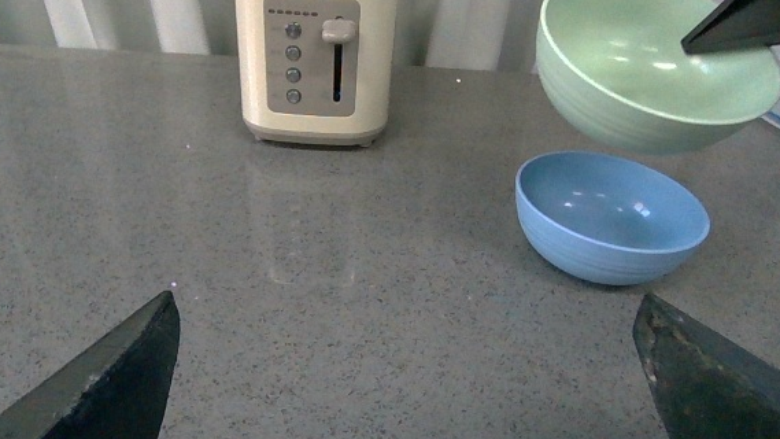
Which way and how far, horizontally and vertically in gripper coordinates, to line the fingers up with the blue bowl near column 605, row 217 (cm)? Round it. 20 cm right and 17 cm down
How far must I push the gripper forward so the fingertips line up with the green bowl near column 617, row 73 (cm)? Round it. 30 cm
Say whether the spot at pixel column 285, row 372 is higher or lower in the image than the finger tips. Lower
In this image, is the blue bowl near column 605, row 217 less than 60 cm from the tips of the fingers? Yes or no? Yes
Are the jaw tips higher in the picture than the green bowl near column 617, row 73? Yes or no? No
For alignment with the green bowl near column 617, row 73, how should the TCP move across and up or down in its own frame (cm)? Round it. 18 cm right and 5 cm down
